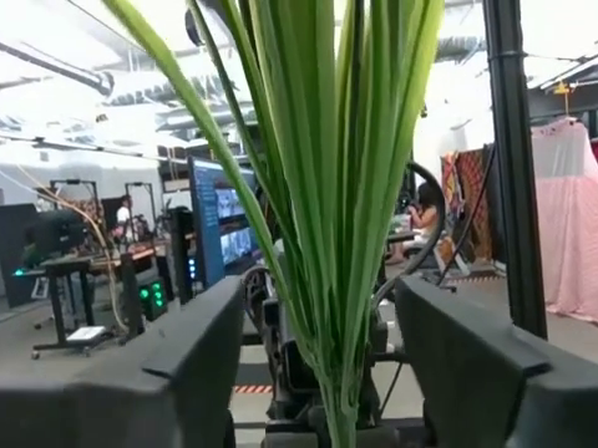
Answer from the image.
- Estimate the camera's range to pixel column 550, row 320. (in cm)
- About 349.6 centimeters.
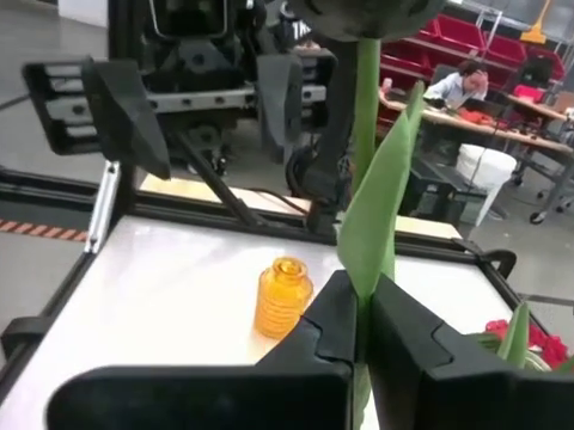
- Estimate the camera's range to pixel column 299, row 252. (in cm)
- About 70.8 centimeters.
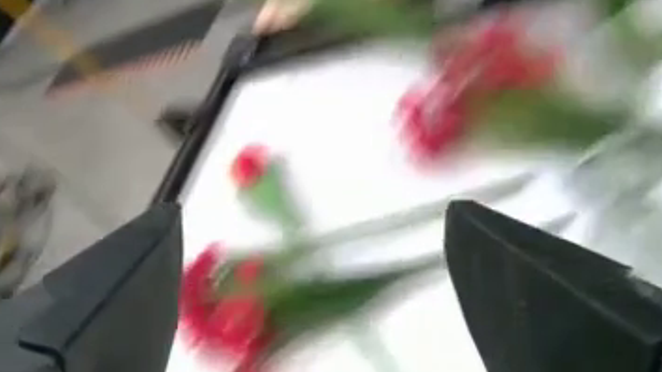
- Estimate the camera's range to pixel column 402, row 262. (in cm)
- About 46.0 centimeters.
